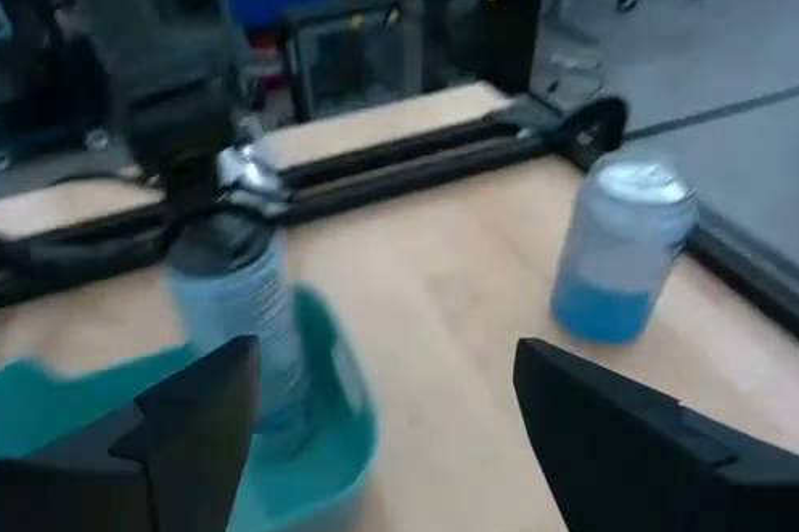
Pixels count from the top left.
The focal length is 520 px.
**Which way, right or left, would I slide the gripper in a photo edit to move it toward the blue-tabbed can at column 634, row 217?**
right

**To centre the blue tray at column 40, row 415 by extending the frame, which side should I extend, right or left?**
left

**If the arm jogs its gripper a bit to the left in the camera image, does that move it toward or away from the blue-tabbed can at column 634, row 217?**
away from

